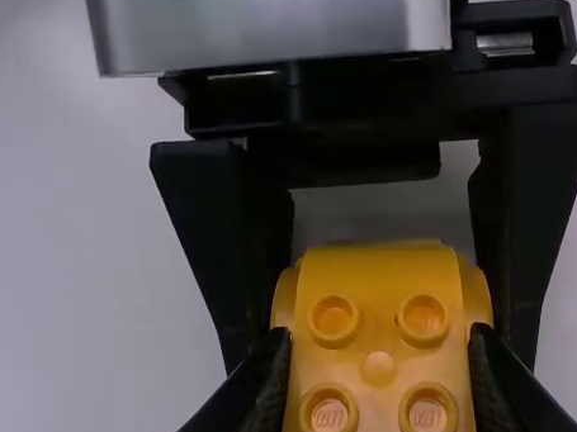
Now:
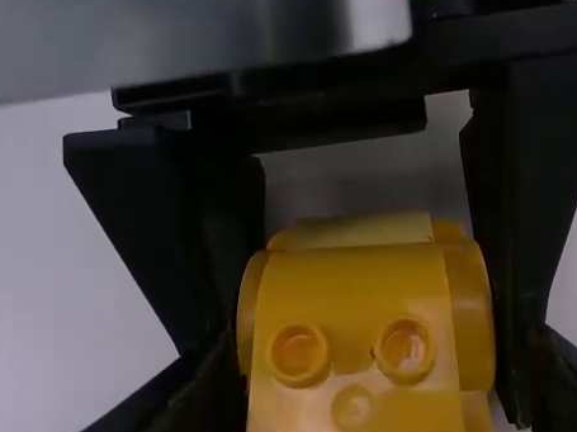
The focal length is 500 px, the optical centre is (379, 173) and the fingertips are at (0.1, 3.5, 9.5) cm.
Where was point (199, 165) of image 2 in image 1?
[250, 180]
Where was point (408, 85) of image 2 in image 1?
[430, 126]
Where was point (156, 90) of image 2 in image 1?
[224, 117]
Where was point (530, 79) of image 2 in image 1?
[528, 119]
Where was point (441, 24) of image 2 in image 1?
[460, 76]
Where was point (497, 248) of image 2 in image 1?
[497, 274]
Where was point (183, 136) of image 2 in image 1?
[244, 155]
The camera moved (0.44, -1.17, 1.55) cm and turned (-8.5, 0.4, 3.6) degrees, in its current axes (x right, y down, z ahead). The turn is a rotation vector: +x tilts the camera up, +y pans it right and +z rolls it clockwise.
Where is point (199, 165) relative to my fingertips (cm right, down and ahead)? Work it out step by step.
Match in image 1: (250, 180)
Lens distortion: small
Corrected for the turn = (250, 180) rotated by (8.5, -0.4, -3.6) degrees = (244, 114)
Shift in y = 114 - 165 = -51 px
Pixels from centre = 114 - 173 = -59 px
Depth = (focal length * move down - pixels from centre * move ahead) / shift = (500 * (-1.17) - (-59) * 1.55) / (-51) = (-585 - (-91.45)) / (-51) = -493.55 / (-51) = 9.7 cm
Right of the camera = (x - centre x) * depth / focal length = (199 - 379) * 9.7 / 500 = -3.5 cm
Down from the camera = (y - centre y) * depth / focal length = (165 - 173) * 9.7 / 500 = -0.2 cm
Offset = (right, down, depth) - fingertips = (-3.5, -0.2, 9.7) - (0.1, 3.5, 9.5) = (-3.6, -3.7, 0.2) cm
Is that point where the fingertips would close? no
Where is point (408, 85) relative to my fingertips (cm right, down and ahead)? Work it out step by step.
Match in image 1: (430, 126)
Lens distortion: small
Corrected for the turn = (430, 126) rotated by (8.5, -0.4, -3.6) degrees = (422, 47)
Shift in y = 47 - 85 = -38 px
Pixels from centre = 47 - 173 = -126 px
Depth = (focal length * move down - pixels from centre * move ahead) / shift = (500 * (-1.17) - (-126) * 1.55) / (-38) = (-585 - (-195.3)) / (-38) = -389.7 / (-38) = 10.3 cm
Right of the camera = (x - centre x) * depth / focal length = (408 - 379) * 10.3 / 500 = 0.6 cm
Down from the camera = (y - centre y) * depth / focal length = (85 - 173) * 10.3 / 500 = -1.8 cm
Offset = (right, down, depth) - fingertips = (0.6, -1.8, 10.3) - (0.1, 3.5, 9.5) = (0.5, -5.3, 0.8) cm
Is that point where the fingertips would close? no
